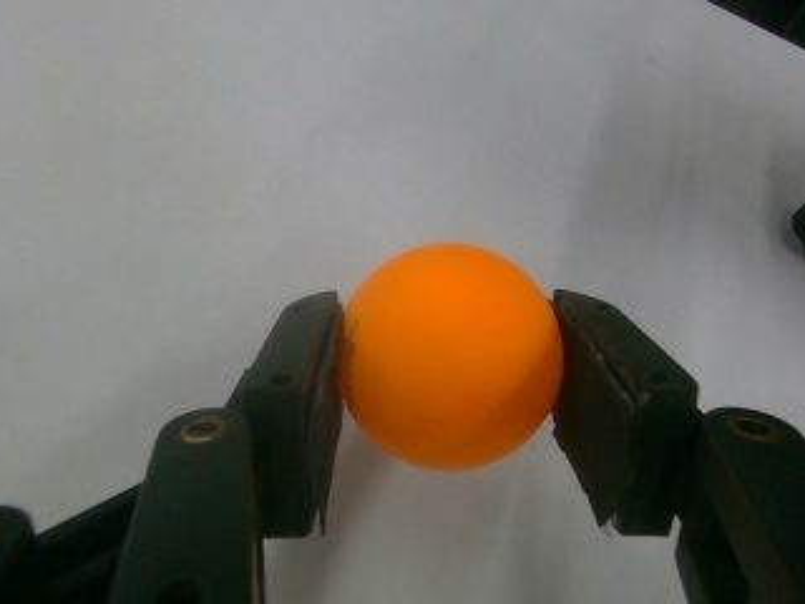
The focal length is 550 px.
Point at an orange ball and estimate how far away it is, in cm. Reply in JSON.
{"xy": [454, 346], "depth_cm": 7.3}
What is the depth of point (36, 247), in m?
0.138
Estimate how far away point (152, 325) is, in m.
0.135
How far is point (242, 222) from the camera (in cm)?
15.7
